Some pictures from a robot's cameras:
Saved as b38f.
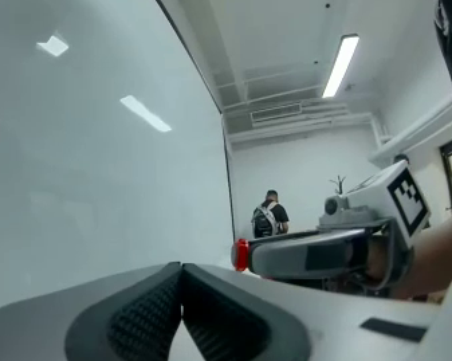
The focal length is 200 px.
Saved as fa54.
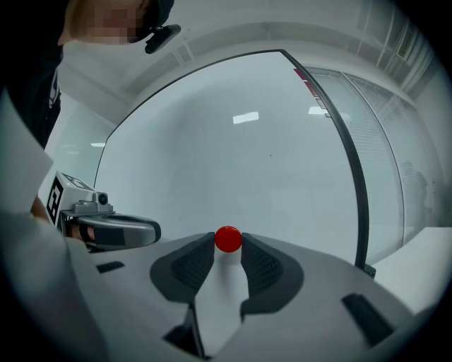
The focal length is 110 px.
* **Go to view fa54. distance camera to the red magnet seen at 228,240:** 0.1 meters
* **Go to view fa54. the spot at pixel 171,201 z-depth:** 0.2 meters
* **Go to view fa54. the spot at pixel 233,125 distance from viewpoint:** 0.2 meters
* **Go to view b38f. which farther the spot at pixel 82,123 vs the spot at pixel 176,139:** the spot at pixel 176,139
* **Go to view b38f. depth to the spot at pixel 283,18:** 2.1 meters
